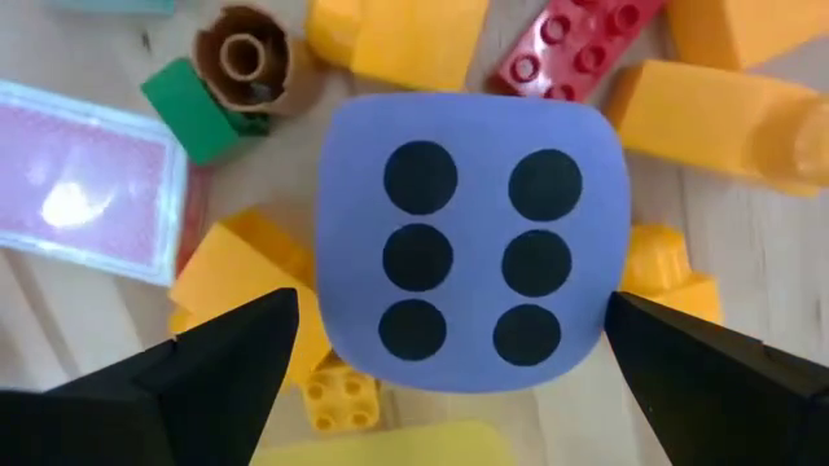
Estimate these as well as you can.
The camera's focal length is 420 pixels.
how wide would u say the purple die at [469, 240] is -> Around 8 cm
